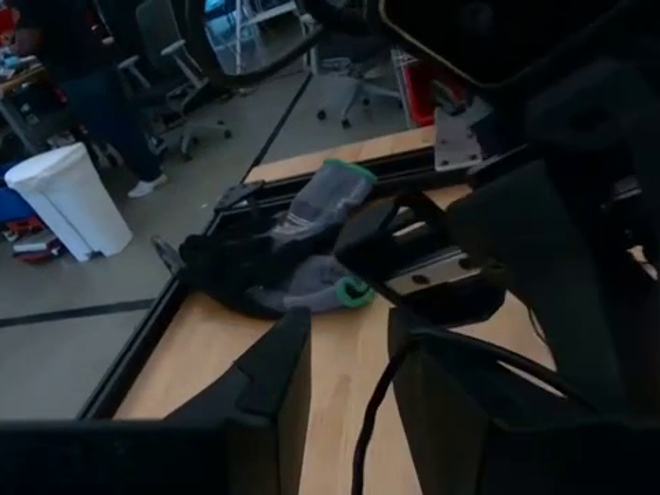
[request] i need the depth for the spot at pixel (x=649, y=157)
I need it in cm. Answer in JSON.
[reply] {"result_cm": 8.2}
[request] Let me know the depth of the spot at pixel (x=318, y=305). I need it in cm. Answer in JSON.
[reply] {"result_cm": 39.4}
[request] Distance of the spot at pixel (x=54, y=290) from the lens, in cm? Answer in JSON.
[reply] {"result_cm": 243.8}
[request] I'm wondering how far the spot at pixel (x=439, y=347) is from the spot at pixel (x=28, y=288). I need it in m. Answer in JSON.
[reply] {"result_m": 3.085}
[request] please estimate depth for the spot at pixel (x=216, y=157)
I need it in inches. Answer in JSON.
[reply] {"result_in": 129.8}
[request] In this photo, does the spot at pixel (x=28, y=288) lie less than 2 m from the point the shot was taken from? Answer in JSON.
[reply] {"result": false}
